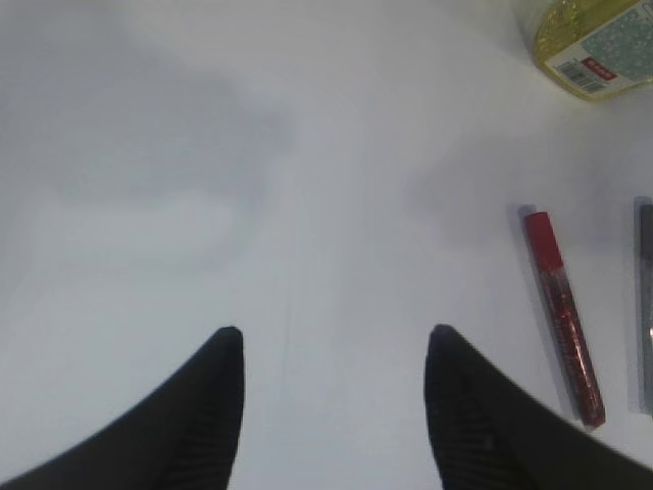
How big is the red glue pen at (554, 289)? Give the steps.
True size ~ 12.7 cm
Edges: (533, 212), (594, 428)
Size in pixels = sqrt((594 - 533)**2 + (428 - 212)**2) = 224 px
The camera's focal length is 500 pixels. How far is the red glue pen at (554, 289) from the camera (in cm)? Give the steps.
Depth = focal length * true size / size in pixels = 500 * 12.7 / 224 = 28.3 cm
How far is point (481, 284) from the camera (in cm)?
29.2
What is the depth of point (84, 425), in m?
0.267
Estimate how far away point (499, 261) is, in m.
0.294
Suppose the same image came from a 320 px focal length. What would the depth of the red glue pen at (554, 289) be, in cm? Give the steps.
Depth = focal length * true size / size in pixels = 320 * 12.7 / 224 = 18.1 cm
